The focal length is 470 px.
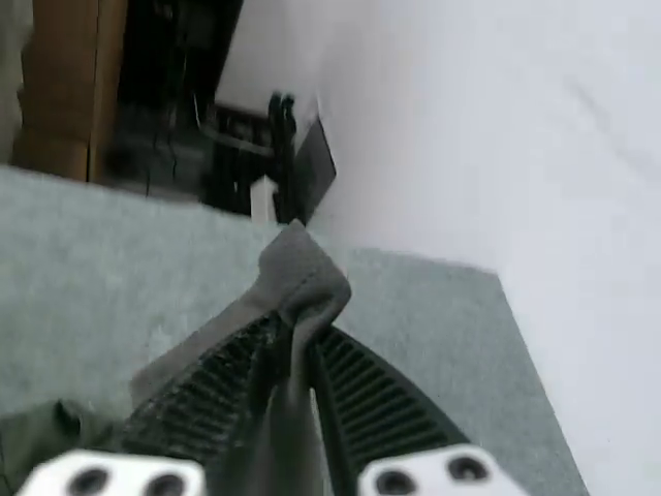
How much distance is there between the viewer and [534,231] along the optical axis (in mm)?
583

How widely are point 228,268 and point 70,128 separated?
873 mm

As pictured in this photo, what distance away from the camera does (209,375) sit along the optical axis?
3.85 inches

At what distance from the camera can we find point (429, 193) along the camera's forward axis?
77.1cm

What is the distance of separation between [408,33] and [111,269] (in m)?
0.730

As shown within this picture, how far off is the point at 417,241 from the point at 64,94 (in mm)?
836

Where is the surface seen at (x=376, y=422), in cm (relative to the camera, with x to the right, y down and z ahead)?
(1.0, 3.5, 9.0)

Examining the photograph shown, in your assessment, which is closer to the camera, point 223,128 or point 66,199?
point 66,199

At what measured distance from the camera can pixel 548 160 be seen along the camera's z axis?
579 mm

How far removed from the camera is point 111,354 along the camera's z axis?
0.370 meters

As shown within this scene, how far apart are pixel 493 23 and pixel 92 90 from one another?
84.0cm

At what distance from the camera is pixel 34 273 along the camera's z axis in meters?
0.388

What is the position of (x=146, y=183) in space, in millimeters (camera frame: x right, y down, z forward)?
(-528, -171, 1386)

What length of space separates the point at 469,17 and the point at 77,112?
2.841 ft

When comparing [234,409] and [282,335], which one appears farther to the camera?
[282,335]

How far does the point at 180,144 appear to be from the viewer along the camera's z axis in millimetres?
1535

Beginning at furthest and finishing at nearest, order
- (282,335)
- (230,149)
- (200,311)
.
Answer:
(230,149) > (200,311) > (282,335)

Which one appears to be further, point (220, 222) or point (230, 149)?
point (230, 149)

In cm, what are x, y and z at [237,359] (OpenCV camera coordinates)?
(-2.0, 2.6, 10.4)

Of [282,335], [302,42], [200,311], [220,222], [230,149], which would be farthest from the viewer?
[230,149]

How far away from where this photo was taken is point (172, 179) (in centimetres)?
143.3

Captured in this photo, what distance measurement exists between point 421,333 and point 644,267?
0.737ft

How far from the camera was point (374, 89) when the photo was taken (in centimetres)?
99.0
